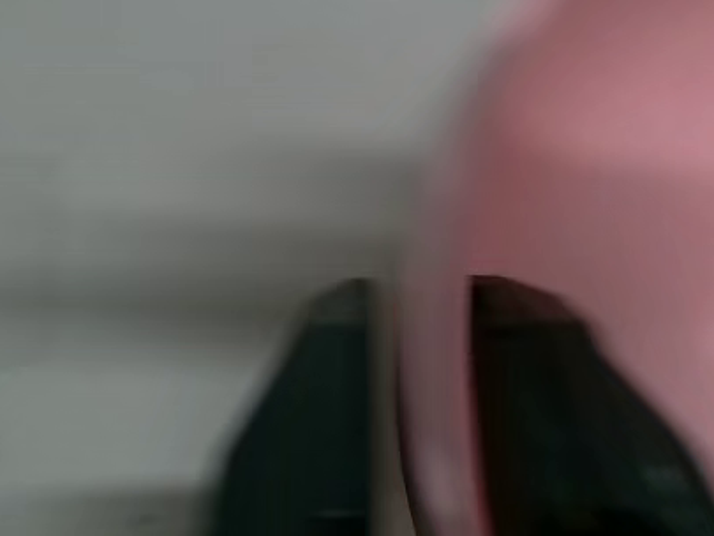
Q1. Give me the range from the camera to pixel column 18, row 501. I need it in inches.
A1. 4.5

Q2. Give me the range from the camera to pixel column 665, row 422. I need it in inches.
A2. 2.8

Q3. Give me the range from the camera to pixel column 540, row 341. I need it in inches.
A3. 2.9

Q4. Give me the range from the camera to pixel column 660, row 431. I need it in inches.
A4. 2.7

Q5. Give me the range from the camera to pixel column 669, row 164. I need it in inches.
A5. 4.5

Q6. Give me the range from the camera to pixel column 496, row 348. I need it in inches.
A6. 2.9

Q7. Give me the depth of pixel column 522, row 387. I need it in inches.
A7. 2.7

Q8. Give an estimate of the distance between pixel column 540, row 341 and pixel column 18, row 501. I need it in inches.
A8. 3.5

